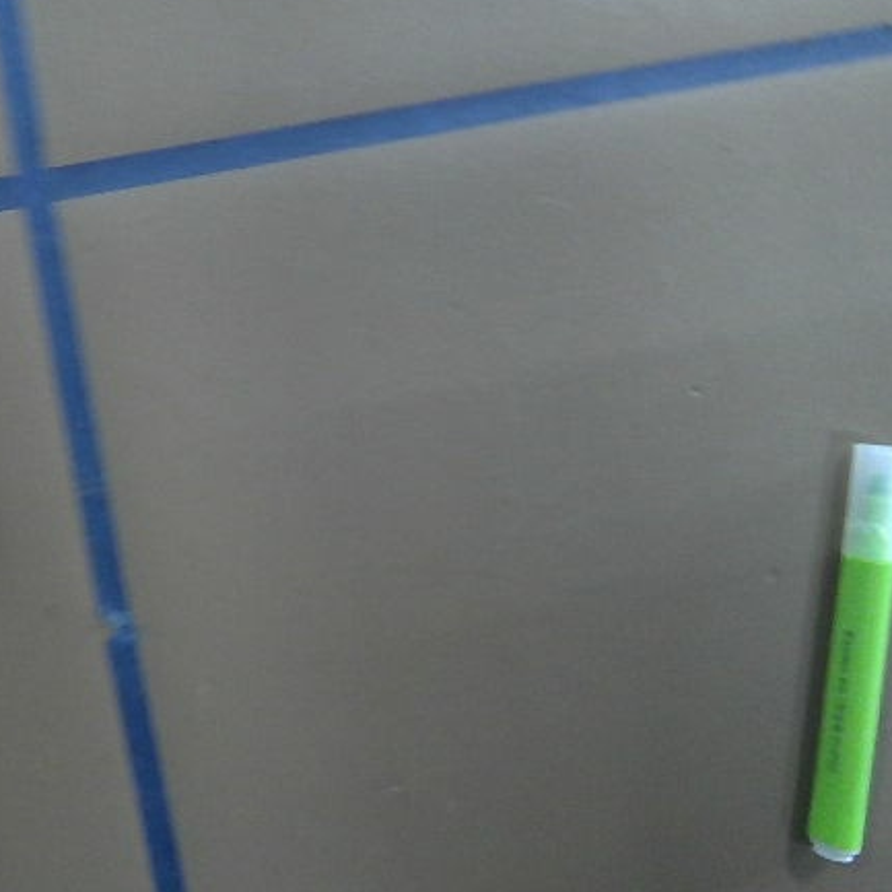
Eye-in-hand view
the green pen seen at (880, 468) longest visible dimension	13.7 cm
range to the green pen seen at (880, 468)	30.7 cm
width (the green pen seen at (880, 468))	1.8 cm
